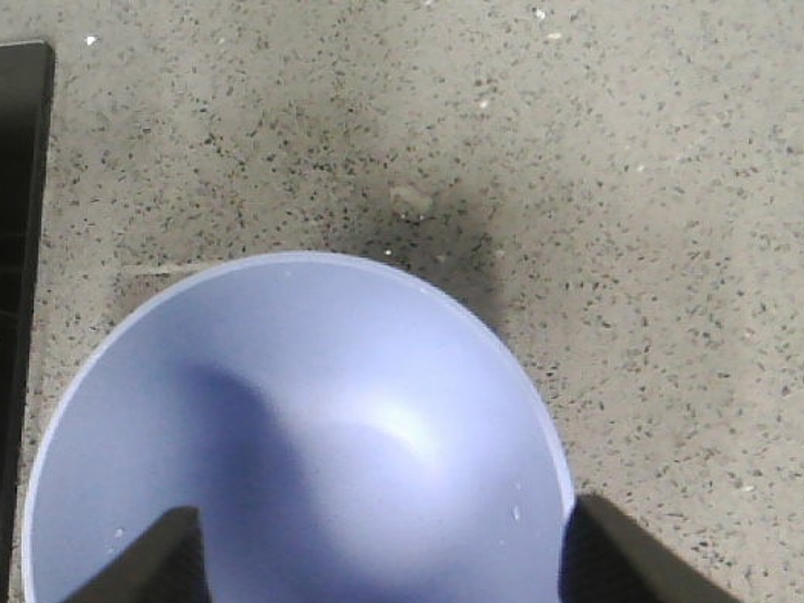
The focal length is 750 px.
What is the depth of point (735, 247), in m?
0.262
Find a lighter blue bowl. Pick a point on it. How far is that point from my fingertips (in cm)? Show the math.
Where the fingertips would meet: pixel (393, 556), depth ≈ 11.7 cm
Lighter blue bowl: pixel (361, 445), depth ≈ 26.1 cm
Forward = object depth - fingertip depth = 26.1 - 11.7 = 14.4 cm
Right of the fingertips ≈ -1.1 cm
Down from the fingertips ≈ 0.1 cm
Straight-line distance = √(forward² + right² + down²) = √(14.4² + (-1.1)² + 0.1²) = 14.4 cm
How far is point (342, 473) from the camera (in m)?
0.262
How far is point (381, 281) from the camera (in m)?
0.207
